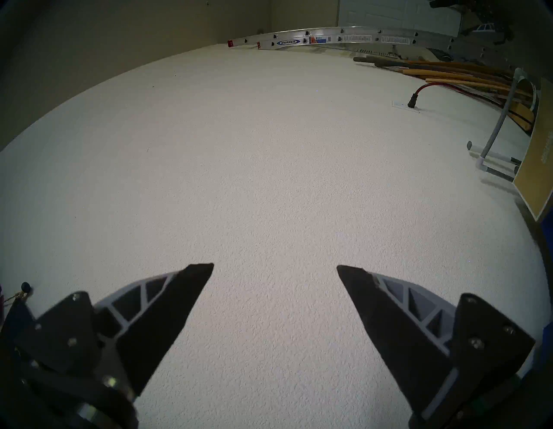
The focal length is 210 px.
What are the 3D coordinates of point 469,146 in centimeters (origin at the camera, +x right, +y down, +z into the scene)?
(59.2, -20.4, 54.0)

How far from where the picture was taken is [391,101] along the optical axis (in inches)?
32.37

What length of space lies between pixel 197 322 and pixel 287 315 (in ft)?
0.373

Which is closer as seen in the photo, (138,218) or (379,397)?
(379,397)

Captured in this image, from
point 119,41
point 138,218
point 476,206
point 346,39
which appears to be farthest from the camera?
point 346,39

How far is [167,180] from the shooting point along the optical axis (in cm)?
44.4

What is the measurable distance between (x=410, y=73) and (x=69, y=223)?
1.928m

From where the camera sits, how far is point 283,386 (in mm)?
205

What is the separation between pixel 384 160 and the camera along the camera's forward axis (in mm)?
505

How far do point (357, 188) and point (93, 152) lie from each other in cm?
73.0

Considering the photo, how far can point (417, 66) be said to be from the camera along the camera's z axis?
1.290 meters

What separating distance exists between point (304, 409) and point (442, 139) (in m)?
0.796

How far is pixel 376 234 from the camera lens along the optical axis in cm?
34.7

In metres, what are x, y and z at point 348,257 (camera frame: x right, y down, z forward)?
(0.112, 0.068, 0.317)

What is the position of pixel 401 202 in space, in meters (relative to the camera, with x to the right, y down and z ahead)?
(0.251, -0.020, 0.400)

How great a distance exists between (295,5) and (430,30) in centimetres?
228.2

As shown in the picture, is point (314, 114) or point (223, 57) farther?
point (223, 57)

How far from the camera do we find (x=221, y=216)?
373mm

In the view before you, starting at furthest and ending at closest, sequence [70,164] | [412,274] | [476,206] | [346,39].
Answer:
[346,39], [70,164], [476,206], [412,274]

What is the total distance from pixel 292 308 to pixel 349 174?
0.320 m

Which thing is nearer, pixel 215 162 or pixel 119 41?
pixel 215 162

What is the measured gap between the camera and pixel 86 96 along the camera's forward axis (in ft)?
3.481

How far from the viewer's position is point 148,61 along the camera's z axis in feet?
5.156
